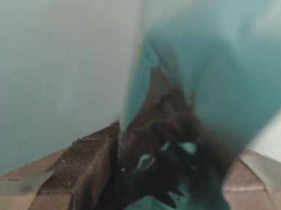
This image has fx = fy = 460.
depth from camera for point [26, 136]
A: 2.2 cm
B: 4.2 cm
C: 15.1 cm
D: 8.0 cm

C

Check whether the distance from the camera to point [64, 124] exceeds 33 cm.
A: No
B: Yes

A

So how far away from us is point [89, 70] in this picture?
A: 62.5 cm
B: 32.2 cm
C: 16.5 cm
D: 8.5 cm

C

What is the distance between point [23, 27] and point [26, 136], measured point to point?
A: 2.9 cm
B: 4.4 cm
C: 1.9 cm

B

